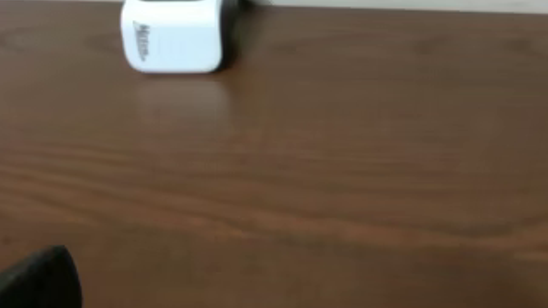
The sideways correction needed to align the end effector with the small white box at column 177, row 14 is 0.14 m left.
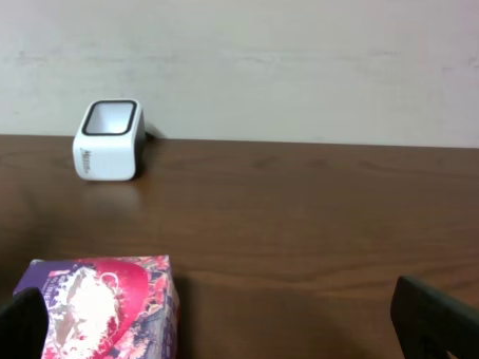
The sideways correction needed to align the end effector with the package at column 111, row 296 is 0.07 m left.
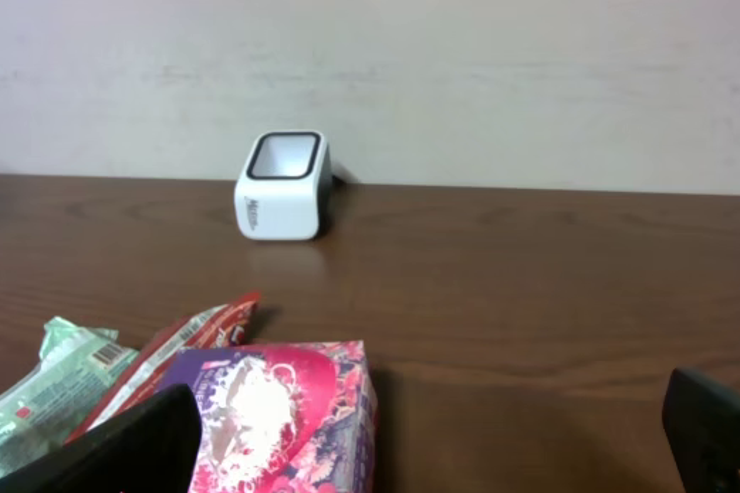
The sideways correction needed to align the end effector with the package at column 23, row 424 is 0.22 m left.
